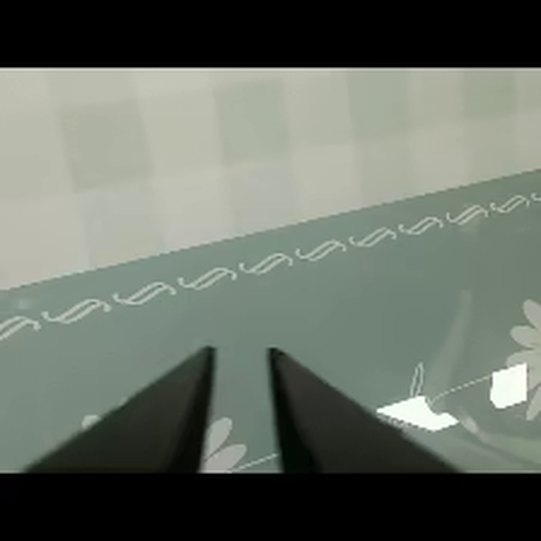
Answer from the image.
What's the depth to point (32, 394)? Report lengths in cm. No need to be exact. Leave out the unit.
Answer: 29
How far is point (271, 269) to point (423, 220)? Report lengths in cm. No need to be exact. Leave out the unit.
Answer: 10
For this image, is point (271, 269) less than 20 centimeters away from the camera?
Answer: no
